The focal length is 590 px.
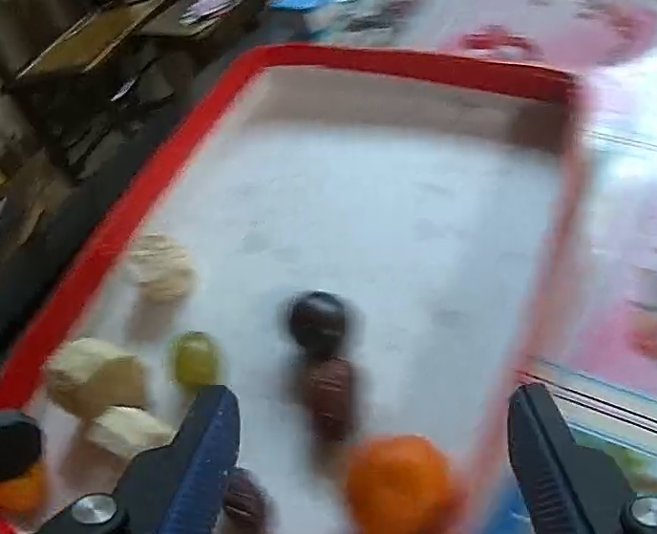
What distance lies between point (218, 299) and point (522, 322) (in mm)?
135

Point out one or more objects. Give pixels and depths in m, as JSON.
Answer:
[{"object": "green grape", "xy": [197, 357], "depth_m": 0.227}, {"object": "dark plum", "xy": [318, 319], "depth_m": 0.220}]

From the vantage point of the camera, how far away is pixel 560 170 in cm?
26.3

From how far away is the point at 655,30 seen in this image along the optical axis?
1.032 ft

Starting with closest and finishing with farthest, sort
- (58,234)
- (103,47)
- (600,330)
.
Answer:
(600,330)
(58,234)
(103,47)

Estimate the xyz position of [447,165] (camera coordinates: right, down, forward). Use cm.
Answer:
(5.9, -5.0, 28.5)

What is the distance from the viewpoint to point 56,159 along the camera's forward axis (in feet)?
5.506

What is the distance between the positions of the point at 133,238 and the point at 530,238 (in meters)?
0.196

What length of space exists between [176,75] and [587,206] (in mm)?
1379

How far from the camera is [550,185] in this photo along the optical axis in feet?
0.848

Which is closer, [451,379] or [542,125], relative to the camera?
[451,379]

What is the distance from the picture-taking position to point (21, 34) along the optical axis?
1.500 m

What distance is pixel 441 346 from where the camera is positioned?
223mm

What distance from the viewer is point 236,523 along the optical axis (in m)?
0.193

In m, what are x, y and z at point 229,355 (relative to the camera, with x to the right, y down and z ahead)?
(-0.042, 0.038, 0.247)

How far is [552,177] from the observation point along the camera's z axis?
262 mm

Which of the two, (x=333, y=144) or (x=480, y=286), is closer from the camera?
(x=480, y=286)

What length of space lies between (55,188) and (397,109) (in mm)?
1684
